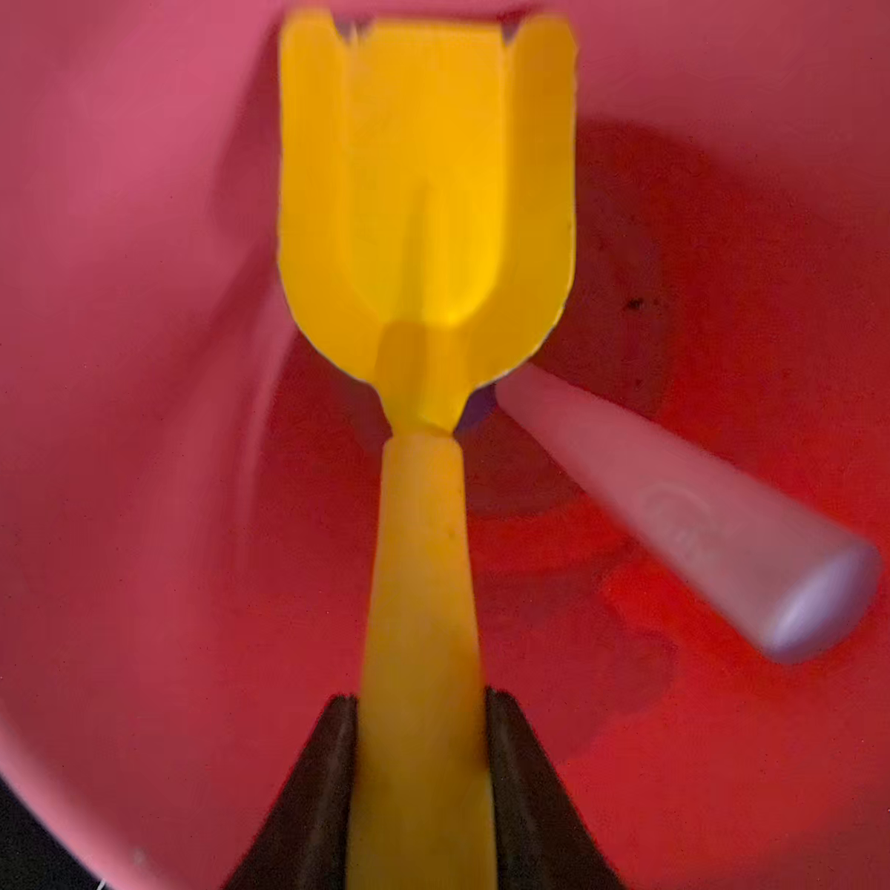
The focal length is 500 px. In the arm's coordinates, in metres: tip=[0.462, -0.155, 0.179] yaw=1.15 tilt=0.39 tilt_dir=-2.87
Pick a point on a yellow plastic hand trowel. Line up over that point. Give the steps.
Yellow plastic hand trowel: at (426, 193)
Going straight down, the gripper lands at: (412, 714)
Offset right in the picture ≈ -0.008 m (measured parallel to the ground, though from here the point appears right of the landing spot)
Offset up in the picture ≈ 0.098 m
Picture right, in the arm's axes = (cos(yaw), sin(yaw)) = (cos(1.15), sin(1.15)) = (0.408, 0.913)
Picture up, in the arm's axes = (-sin(yaw), cos(yaw)) = (-0.913, 0.408)
Move = offset right × picture right + offset up × picture up = -0.008 × (0.408, 0.913) + 0.098 × (-0.913, 0.408) = (-0.093, 0.033) m
Target = tip + move = (0.462, -0.155) + (-0.093, 0.033) = (0.369, -0.122) m
Length of the move = √((-0.093)² + 0.033²) = 0.099 m
Lined up already (within 0.02 m)? 0.099 ≥ 0.02, so no
